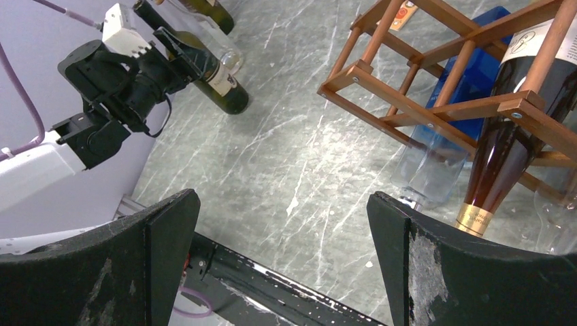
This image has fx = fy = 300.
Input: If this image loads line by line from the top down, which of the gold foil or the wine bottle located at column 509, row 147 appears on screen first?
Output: the wine bottle
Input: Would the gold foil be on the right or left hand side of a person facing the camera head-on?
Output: left
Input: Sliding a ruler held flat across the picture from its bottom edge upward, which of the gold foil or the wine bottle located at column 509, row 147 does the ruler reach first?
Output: the gold foil
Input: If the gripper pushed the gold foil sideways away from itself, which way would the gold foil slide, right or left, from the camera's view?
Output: right
